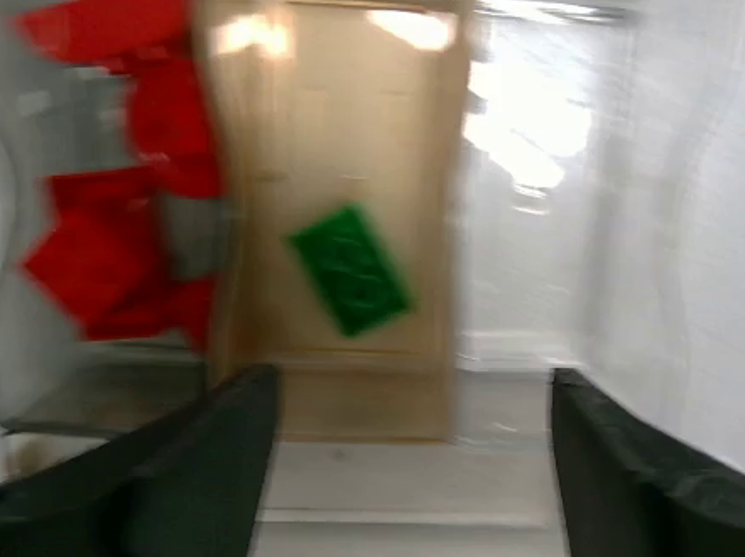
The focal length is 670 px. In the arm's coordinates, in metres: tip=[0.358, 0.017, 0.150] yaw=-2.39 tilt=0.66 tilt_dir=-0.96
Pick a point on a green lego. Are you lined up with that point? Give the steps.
Green lego: at (343, 259)
Where the gripper would land if lowered straight down: (391, 284)
Gap right in the picture ≈ -0.018 m
Gap up in the picture ≈ 0.010 m
Picture right, in the arm's axes = (cos(yaw), sin(yaw)) = (cos(-2.39), sin(-2.39)) = (-0.731, -0.683)
Picture up, in the arm's axes = (-sin(yaw), cos(yaw)) = (0.683, -0.731)
Move = gap right × picture right + gap up × picture up = -0.018 × (-0.731, -0.683) + 0.010 × (0.683, -0.731) = (0.020, 0.005) m
New position = tip + move = (0.358, 0.017) + (0.020, 0.005) = (0.378, 0.022) m
Length of the move = √(0.020² + 0.005²) = 0.021 m
Lined up (within 0.02 m)? 0.021 ≥ 0.02, so no
